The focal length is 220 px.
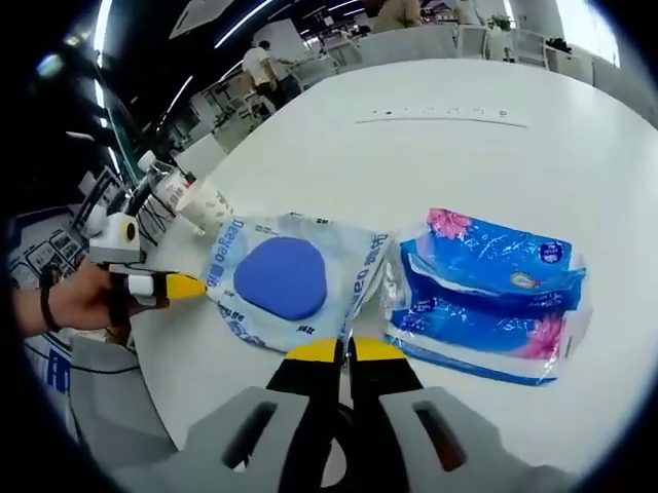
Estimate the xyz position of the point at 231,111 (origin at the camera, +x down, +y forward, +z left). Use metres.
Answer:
(-2.970, 3.899, 2.454)

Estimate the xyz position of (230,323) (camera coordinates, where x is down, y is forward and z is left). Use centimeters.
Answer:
(8.1, 18.4, 10.6)

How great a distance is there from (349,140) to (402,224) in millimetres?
198

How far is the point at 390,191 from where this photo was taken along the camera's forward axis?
212 millimetres

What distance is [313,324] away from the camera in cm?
15.4

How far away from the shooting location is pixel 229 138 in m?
3.912

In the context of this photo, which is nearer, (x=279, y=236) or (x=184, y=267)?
(x=279, y=236)

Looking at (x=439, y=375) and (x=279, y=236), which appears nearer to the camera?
(x=439, y=375)

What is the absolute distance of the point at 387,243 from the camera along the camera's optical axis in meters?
0.149

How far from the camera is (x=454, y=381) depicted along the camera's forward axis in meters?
0.097

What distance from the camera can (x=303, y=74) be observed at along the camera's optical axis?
247.0 centimetres

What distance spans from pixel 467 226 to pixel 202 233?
386 mm

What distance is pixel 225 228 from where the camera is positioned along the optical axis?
24.2 cm

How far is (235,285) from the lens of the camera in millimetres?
204

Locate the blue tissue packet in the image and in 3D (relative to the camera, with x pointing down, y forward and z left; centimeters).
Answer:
(490, 298), at (3.3, 10.1, -8.8)

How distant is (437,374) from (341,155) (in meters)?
0.281

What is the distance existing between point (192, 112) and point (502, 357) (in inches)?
225.32

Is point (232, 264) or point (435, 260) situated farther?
point (232, 264)
